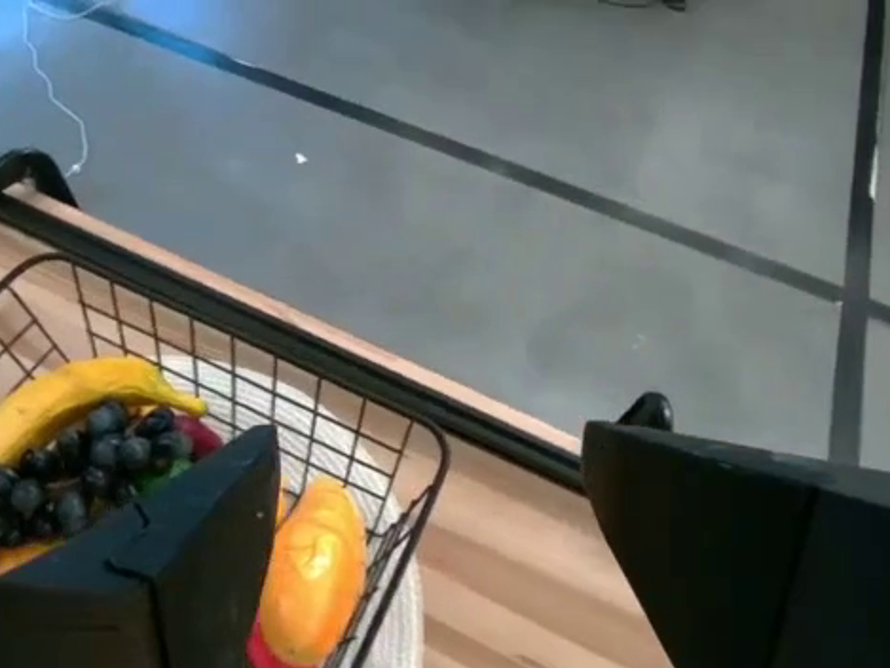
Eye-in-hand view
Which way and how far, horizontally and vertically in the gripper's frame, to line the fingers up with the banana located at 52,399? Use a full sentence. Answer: It's 212 millimetres left and 109 millimetres down in the gripper's frame.
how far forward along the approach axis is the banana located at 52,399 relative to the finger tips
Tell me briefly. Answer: Approximately 242 millimetres.
